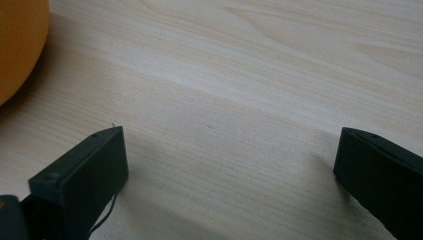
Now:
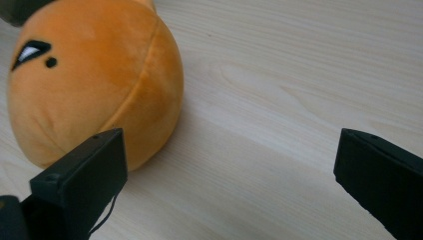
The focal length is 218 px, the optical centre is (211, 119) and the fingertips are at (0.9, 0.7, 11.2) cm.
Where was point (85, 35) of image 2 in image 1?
out of view
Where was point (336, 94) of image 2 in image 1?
[306, 13]
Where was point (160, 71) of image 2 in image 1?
out of view
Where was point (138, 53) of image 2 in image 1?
out of view
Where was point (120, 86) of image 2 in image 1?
out of view
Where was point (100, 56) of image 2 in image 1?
out of view
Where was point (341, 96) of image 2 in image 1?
[313, 15]
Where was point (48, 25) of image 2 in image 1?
out of view
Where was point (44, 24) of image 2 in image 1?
out of view
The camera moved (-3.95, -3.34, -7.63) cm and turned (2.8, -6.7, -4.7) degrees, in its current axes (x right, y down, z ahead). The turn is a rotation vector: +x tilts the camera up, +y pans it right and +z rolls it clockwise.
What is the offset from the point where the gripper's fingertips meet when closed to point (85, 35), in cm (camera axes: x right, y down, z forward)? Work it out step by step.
Match in image 1: out of view, so can't triangulate
Estimated depth: about 12.2 cm
Right of the camera = (x - centre x) * depth / focal length = (85 - 211) * 12.2 / 218 = -7.1 cm
Down from the camera = (y - centre y) * depth / focal length = (35 - 119) * 12.2 / 218 = -4.7 cm
From the fingertips = (right, down, depth) - fingertips = (-7.1, -4.7, 12.2) - (0.9, 0.7, 11.2) = (-8.0, -5.4, 1.0) cm
Would the fingertips close on that exact spot? no
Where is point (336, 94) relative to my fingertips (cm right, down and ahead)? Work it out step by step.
Match in image 1: (306, 13)
Lens distortion: small
With the camera's turn undone = (306, 13) rotated by (-2.8, 6.7, 4.7) degrees = (344, 29)
Parallax in y = 29 - 94 = -65 px
Pixels from centre = 29 - 119 = -90 px
Depth = (focal length * move down - pixels from centre * move ahead) / parallax = (218 * (-3.34) - (-90) * (-7.63)) / (-65) = (-728.12 - 686.7) / (-65) = -1414.82 / (-65) = 21.8 cm
Right of the camera: about 12.7 cm
Down from the camera: about -2.6 cm
From the fingertips = (right, down, depth) - fingertips = (12.7, -2.6, 21.8) - (0.9, 0.7, 11.2) = (11.8, -3.3, 10.6) cm
Would the fingertips close on that exact spot? no
